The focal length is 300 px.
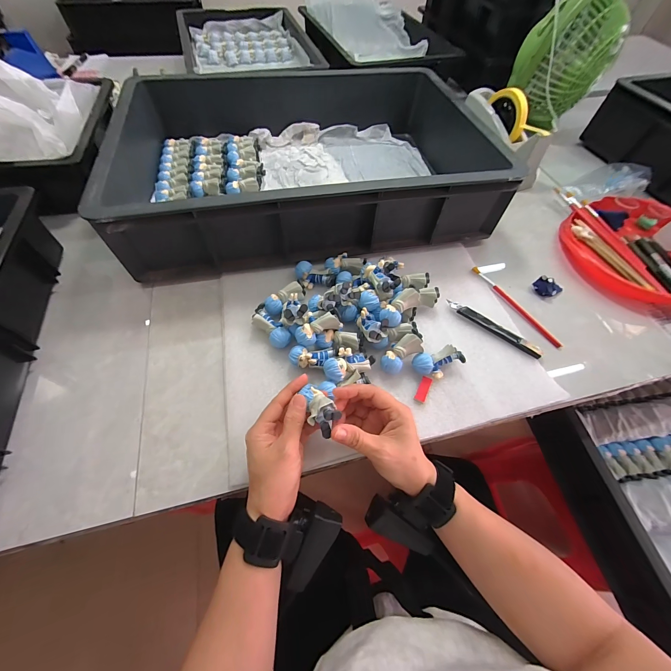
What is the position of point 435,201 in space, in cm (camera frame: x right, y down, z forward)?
(14.4, -19.4, 42.8)

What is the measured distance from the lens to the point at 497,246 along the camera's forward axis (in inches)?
20.58

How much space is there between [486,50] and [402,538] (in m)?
1.08

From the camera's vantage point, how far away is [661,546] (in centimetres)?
45.0

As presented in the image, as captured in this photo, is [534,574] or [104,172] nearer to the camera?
[534,574]

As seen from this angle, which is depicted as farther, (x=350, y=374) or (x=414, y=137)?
(x=414, y=137)

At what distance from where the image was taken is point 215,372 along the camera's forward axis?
0.37 meters

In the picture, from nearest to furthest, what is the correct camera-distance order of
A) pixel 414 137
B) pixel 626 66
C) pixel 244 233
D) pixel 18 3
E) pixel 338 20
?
1. pixel 244 233
2. pixel 414 137
3. pixel 338 20
4. pixel 626 66
5. pixel 18 3

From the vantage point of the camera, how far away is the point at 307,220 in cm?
41.8

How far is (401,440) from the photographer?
28.4 centimetres

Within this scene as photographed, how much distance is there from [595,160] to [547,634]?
0.86 metres

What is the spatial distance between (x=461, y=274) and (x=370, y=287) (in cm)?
17.2

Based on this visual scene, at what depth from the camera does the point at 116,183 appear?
1.275 ft

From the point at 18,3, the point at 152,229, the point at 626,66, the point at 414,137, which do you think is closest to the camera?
the point at 152,229

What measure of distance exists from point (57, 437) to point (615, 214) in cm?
89.9

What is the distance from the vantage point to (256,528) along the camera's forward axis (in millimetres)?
254

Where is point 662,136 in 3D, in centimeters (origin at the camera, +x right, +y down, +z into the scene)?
(64.6, -39.3, 58.7)

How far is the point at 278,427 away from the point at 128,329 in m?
0.27

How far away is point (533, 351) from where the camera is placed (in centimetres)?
39.8

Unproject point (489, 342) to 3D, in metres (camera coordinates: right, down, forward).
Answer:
(0.212, 0.010, 0.409)

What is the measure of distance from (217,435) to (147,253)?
262mm

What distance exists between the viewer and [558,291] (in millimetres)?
461

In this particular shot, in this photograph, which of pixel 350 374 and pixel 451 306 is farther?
pixel 451 306
